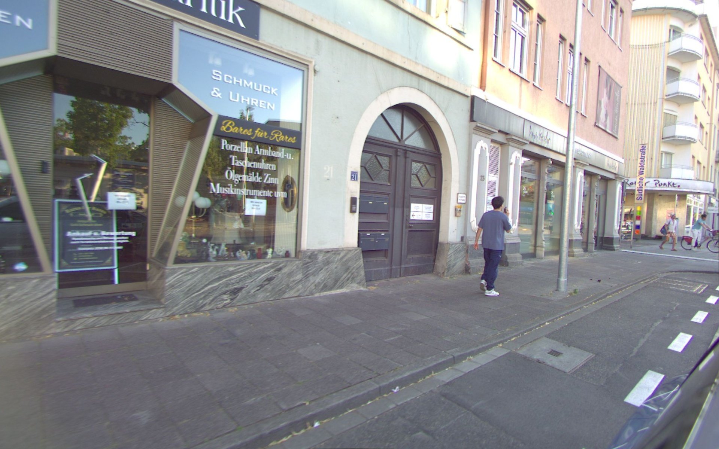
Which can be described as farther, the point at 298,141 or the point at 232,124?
the point at 298,141

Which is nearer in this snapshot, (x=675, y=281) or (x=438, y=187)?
(x=438, y=187)

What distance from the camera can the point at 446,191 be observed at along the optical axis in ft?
26.4

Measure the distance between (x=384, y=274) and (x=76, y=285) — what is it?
4.66 meters

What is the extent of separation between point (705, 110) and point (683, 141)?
5.15m

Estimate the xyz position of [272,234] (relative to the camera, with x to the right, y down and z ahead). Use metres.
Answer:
(-1.40, 0.24, 6.34)

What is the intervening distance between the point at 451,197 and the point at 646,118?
2962 centimetres

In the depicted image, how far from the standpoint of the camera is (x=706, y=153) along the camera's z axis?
32.6 m

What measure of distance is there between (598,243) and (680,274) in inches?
255

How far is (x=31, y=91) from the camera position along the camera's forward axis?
3960mm

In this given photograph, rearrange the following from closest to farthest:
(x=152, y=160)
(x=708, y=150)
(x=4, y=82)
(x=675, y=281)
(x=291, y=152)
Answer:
1. (x=4, y=82)
2. (x=152, y=160)
3. (x=291, y=152)
4. (x=675, y=281)
5. (x=708, y=150)

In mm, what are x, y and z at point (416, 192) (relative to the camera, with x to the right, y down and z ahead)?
(1249, -543, 7505)

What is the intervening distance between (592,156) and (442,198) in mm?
8683

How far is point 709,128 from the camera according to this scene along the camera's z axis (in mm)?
33330

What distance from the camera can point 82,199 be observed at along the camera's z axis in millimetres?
4723

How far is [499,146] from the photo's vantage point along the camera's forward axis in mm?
9439

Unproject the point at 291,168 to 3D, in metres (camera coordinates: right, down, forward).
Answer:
(-0.98, -0.76, 5.71)

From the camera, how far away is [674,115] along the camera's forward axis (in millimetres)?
29074

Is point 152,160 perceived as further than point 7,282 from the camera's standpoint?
Yes

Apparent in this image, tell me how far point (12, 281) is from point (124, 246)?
4.63 feet

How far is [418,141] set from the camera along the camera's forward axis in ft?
28.4

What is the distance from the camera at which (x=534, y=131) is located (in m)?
9.93

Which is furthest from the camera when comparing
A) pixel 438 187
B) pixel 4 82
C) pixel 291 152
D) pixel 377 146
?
pixel 438 187
